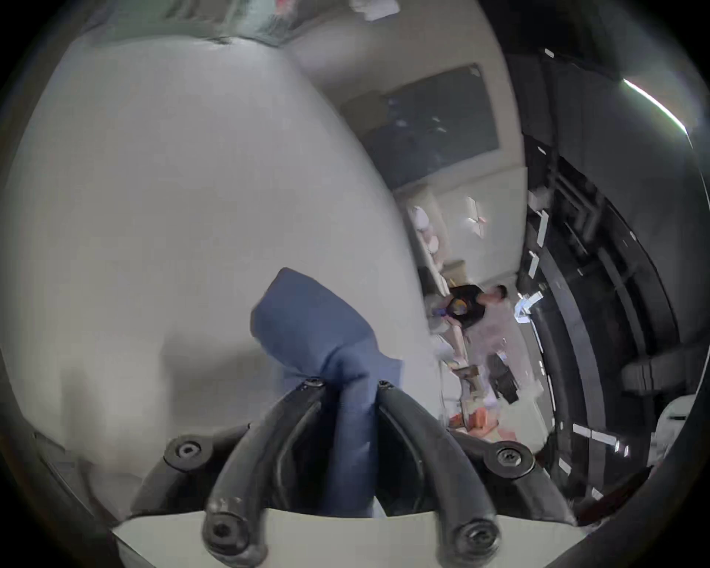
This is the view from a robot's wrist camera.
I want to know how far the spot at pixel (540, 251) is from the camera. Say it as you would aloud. three hundred three centimetres
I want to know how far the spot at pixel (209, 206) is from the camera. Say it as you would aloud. nineteen centimetres
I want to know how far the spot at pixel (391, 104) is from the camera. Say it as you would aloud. one hundred ninety-eight centimetres
